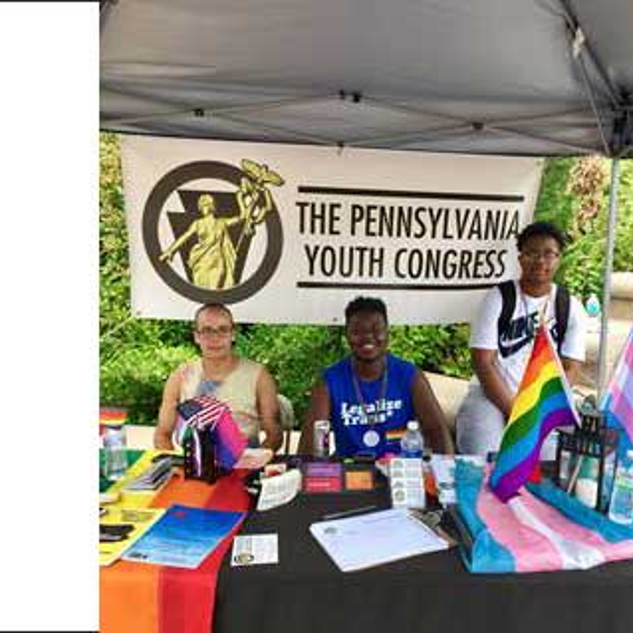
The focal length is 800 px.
- Which is at less depth: the white banner or the bottle of water @ <626, 489>?
= bottle of water
- How long is the white banner physically in m? Digits only.
= 1.73
- How long is the blue paper @ <183, 536> please in m? Digits only.
= 0.29
